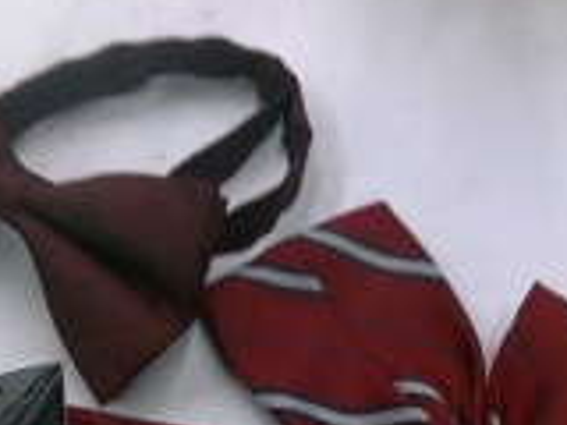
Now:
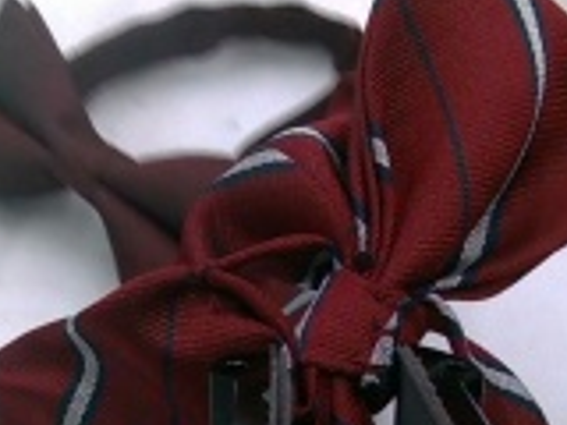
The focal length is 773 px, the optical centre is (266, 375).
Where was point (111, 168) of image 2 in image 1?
[29, 190]
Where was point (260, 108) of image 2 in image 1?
[187, 139]
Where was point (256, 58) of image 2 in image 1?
[184, 93]
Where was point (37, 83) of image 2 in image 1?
out of view
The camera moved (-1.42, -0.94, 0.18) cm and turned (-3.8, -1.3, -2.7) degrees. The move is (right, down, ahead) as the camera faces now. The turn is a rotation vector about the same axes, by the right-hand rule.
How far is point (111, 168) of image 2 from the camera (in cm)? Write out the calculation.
Same point in image 1: (29, 190)
Lens distortion: small
Corrected for the turn = (29, 190) rotated by (3.8, 1.3, 2.7) degrees = (54, 125)
Parallax in x = 54 - 111 = -57 px
Pixels from centre = 54 - 266 = -212 px
Depth = (focal length * move right - pixels from centre * move ahead) / parallax = (773 * (-1.42) - (-212) * 0.18) / (-57) = (-1097.66 - (-38.16)) / (-57) = -1059.5 / (-57) = 18.6 cm
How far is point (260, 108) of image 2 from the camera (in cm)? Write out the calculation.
Same point in image 1: (187, 139)
Lens distortion: small
Corrected for the turn = (187, 139) rotated by (3.8, 1.3, 2.7) degrees = (216, 79)
Parallax in x = 216 - 260 = -44 px
Pixels from centre = 216 - 266 = -50 px
Depth = (focal length * move right - pixels from centre * move ahead) / parallax = (773 * (-1.42) - (-50) * 0.18) / (-44) = (-1097.66 - (-9)) / (-44) = -1088.66 / (-44) = 24.7 cm
